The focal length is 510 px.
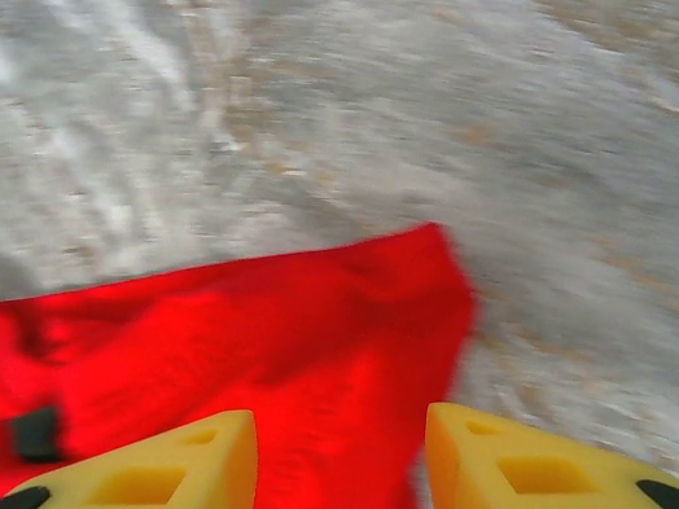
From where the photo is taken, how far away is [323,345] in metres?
0.144

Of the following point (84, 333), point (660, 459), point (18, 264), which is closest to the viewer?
point (660, 459)

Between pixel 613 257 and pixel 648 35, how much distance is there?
0.062m

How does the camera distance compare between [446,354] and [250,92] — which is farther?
[250,92]

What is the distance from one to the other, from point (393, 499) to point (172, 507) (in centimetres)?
9.5

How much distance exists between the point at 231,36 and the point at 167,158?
48 mm

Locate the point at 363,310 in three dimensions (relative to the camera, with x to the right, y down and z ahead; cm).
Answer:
(0.7, 1.6, 14.5)

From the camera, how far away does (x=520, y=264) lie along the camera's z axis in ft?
0.467

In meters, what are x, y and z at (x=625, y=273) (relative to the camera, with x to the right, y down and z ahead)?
(0.076, 0.005, 0.135)

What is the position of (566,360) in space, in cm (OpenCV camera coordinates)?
(6.1, 2.9, 13.8)

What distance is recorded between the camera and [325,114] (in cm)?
16.0

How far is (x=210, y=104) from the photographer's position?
17.2cm

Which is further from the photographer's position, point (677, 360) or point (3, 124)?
point (3, 124)

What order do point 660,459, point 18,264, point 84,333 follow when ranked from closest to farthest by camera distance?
point 660,459 → point 84,333 → point 18,264

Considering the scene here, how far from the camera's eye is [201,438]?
8.1 centimetres

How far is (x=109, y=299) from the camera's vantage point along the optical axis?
0.170 m

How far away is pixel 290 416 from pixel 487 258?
72mm

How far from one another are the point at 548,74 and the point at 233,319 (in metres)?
0.114

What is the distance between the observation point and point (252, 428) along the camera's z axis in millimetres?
92

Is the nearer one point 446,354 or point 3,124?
point 446,354

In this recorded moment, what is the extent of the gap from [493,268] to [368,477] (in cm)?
6.8

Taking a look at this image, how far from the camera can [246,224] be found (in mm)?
165

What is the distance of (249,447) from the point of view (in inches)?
3.54
